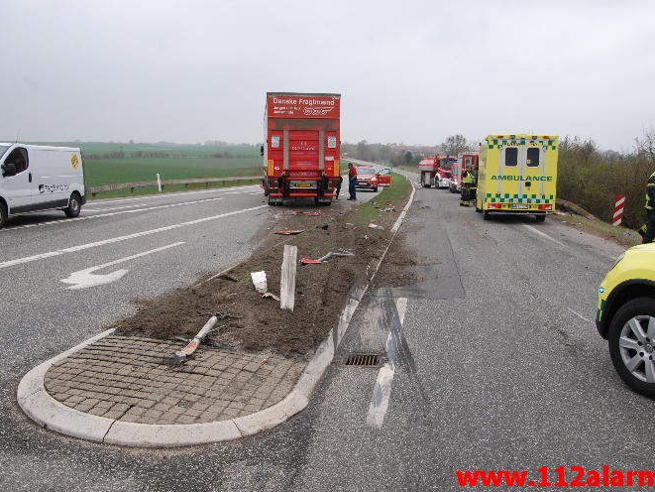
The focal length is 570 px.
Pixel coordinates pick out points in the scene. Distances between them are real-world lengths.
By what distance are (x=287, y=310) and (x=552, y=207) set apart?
45.7ft

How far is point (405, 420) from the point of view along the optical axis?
13.2 feet

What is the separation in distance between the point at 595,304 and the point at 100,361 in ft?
19.7

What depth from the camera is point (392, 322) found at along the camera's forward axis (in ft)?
21.5

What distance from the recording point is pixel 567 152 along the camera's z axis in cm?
3356

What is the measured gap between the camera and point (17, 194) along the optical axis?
14530 mm

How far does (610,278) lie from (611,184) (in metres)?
24.6

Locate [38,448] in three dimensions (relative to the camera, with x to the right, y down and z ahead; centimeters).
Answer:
(-180, 126, 361)

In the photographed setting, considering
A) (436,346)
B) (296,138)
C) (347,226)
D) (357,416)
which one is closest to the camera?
(357,416)

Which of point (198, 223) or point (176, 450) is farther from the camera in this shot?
point (198, 223)

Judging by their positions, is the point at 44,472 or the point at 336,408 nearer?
the point at 44,472

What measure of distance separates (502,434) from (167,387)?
97.8 inches

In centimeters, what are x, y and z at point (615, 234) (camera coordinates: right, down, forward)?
(830, -33, 1632)

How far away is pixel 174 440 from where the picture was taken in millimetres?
3685

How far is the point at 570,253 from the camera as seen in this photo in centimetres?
1200

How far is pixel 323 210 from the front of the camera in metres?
20.7

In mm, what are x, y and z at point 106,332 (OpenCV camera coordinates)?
(-2261, 888, 5920)

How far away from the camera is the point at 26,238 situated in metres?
12.6

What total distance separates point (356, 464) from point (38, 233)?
40.1ft

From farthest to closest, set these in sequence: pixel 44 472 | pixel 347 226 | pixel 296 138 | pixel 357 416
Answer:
pixel 296 138
pixel 347 226
pixel 357 416
pixel 44 472

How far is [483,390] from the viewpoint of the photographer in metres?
4.55

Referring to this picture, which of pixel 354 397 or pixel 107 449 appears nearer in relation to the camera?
pixel 107 449

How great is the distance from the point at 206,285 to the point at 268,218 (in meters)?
9.86
